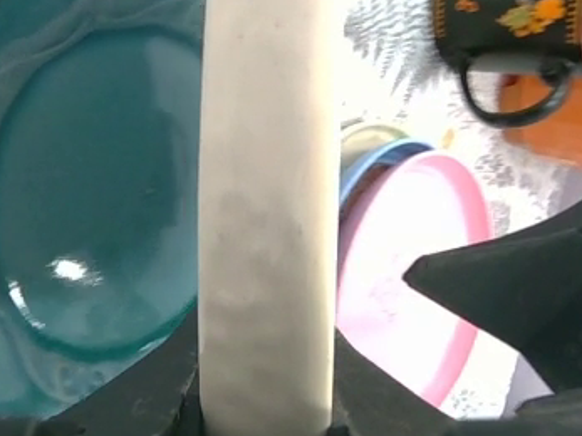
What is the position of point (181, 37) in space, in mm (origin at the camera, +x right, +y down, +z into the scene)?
(-45, -74, 269)

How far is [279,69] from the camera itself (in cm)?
7.2

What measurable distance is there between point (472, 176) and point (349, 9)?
0.149m

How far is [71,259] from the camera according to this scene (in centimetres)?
25.0

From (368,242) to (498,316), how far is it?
139mm

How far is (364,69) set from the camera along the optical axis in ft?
1.447

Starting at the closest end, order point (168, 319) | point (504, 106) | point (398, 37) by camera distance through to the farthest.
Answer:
point (168, 319), point (398, 37), point (504, 106)

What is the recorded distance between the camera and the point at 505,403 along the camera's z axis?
822 millimetres

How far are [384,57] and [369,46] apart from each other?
2.2 cm

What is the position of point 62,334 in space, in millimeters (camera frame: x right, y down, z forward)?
(-90, 46, 254)

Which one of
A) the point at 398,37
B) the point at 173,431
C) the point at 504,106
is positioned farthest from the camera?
the point at 504,106

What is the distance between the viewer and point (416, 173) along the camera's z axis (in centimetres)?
43.8

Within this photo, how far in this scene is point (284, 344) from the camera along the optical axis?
2.91 inches

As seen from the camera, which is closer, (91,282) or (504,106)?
(91,282)

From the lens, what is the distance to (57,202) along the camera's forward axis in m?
0.240

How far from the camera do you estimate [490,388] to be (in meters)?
0.766

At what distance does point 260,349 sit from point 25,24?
0.551ft

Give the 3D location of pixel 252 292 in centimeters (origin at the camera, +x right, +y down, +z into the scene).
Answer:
(-0.4, 0.8, 7.4)

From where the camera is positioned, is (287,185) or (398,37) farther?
(398,37)

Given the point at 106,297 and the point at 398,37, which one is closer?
the point at 106,297

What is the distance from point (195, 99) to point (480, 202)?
0.900ft

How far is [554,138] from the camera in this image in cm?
59.2
